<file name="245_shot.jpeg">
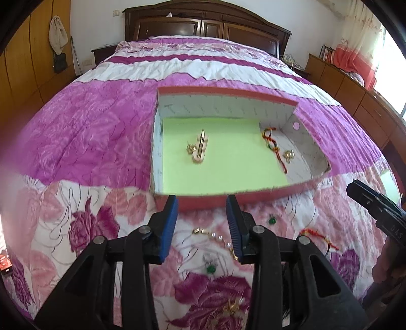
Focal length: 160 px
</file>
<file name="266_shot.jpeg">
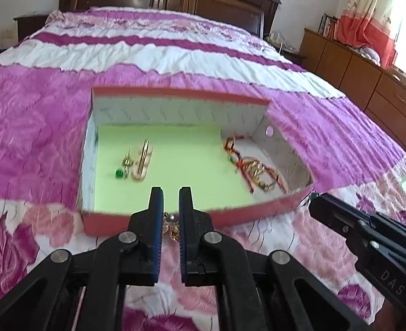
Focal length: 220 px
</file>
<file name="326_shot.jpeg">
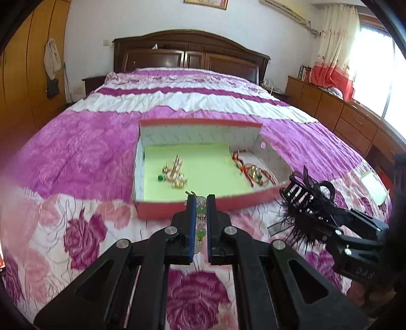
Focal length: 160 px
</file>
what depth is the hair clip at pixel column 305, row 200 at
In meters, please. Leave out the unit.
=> 0.127
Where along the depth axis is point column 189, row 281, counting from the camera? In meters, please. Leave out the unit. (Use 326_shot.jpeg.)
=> 0.145
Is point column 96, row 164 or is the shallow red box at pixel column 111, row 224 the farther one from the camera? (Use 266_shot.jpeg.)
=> point column 96, row 164
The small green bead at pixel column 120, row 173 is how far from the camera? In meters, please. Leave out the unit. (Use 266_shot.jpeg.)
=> 0.252
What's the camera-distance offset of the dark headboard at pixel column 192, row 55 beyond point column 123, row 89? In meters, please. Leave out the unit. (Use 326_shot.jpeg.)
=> 0.738
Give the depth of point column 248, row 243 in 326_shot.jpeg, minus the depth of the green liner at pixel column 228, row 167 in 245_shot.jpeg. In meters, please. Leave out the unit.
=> -0.170
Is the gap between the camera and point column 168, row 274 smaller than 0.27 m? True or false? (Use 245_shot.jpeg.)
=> true
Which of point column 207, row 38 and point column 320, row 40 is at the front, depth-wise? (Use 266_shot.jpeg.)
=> point column 207, row 38
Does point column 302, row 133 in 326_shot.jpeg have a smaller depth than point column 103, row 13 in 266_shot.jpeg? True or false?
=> true
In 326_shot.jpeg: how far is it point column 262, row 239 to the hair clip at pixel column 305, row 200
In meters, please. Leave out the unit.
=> 0.109
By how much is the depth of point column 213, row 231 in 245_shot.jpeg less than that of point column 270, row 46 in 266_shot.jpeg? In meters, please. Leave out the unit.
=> 1.225
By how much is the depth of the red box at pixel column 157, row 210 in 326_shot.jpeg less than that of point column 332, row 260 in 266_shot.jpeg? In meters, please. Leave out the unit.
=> 0.037
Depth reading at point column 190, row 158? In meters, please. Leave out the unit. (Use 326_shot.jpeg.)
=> 0.333
